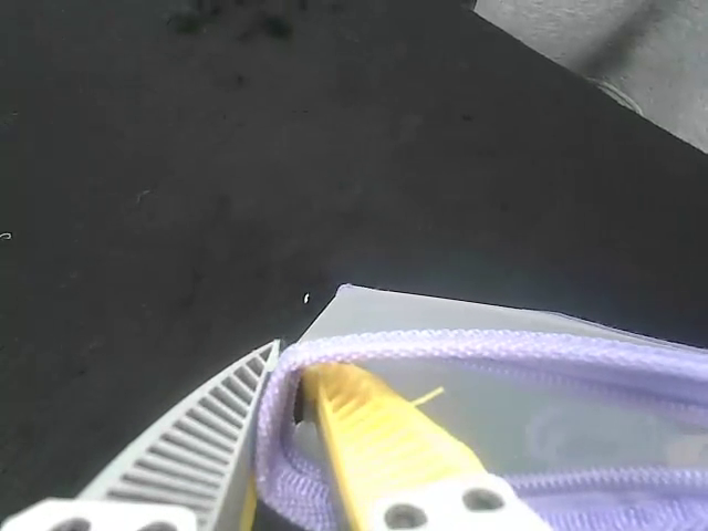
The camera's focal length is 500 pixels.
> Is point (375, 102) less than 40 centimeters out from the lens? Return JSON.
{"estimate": true}
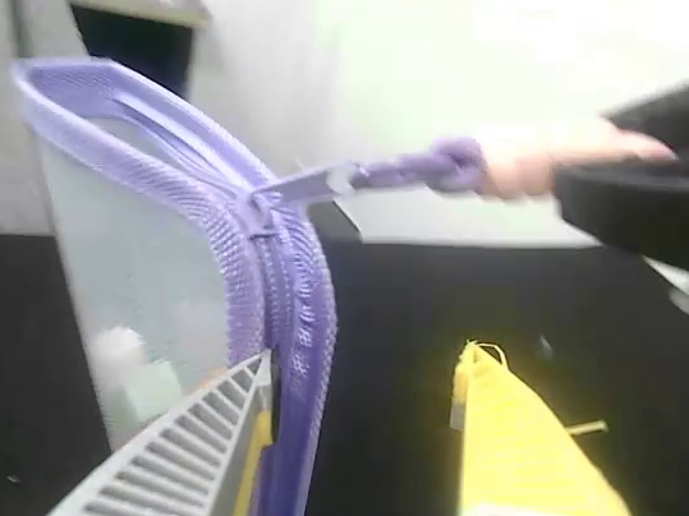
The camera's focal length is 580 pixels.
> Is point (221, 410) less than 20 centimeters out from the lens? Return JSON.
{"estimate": true}
